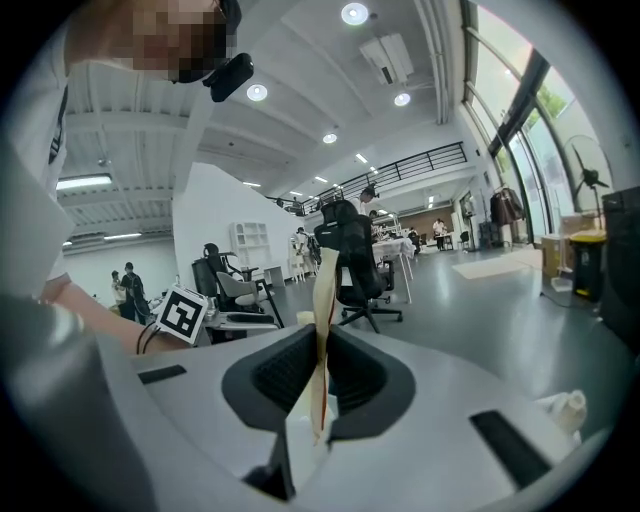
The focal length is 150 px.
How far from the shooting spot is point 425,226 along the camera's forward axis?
226.72 inches

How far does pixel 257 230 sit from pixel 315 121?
4845 mm

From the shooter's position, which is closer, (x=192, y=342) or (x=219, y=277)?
(x=192, y=342)

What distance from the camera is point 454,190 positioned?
4.515 m

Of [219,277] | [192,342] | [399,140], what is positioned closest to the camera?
[192,342]

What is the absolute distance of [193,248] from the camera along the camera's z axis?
2384 millimetres

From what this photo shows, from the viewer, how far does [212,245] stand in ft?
5.414

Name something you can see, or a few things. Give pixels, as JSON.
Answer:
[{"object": "flat tan packet", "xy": [324, 295]}]

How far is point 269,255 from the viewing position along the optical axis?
4.202 meters

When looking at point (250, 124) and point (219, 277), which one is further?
point (250, 124)

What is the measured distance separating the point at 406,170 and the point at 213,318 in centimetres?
625.5

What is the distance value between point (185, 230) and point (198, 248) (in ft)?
1.412

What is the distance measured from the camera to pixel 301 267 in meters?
4.739

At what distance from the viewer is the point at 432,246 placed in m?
5.454

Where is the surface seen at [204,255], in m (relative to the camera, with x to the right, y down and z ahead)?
(-1.487, 0.016, 1.666)

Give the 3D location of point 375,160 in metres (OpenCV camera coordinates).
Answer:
(2.185, -3.711, 5.221)

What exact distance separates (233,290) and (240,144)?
22.478ft

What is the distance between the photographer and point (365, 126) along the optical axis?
4770 millimetres
